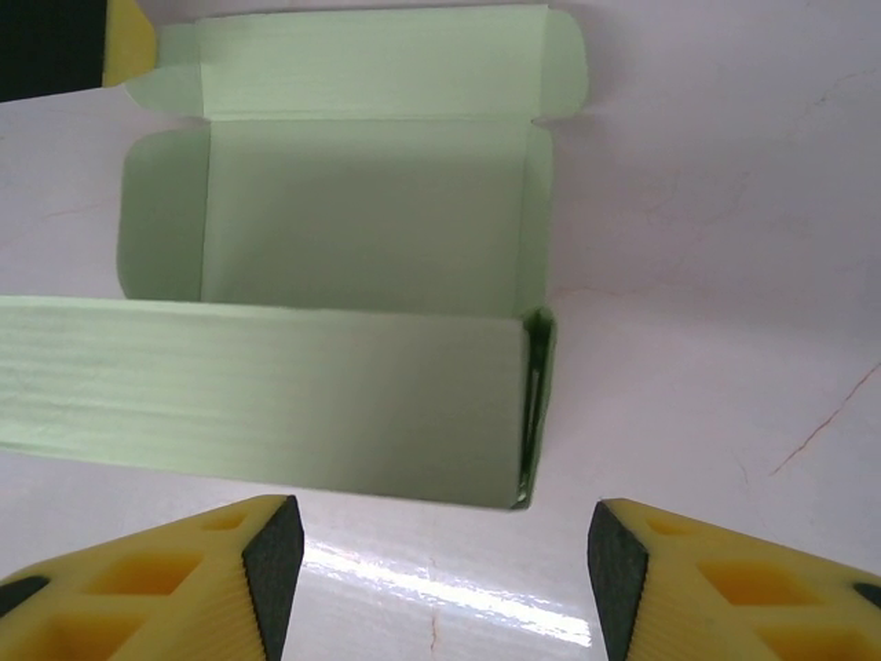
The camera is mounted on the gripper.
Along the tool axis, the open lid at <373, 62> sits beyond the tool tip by 0.18 m.
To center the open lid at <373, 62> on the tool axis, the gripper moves 0.03 m left and 0.07 m up.
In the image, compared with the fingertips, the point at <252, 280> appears higher.
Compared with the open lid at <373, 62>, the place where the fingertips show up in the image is lower.
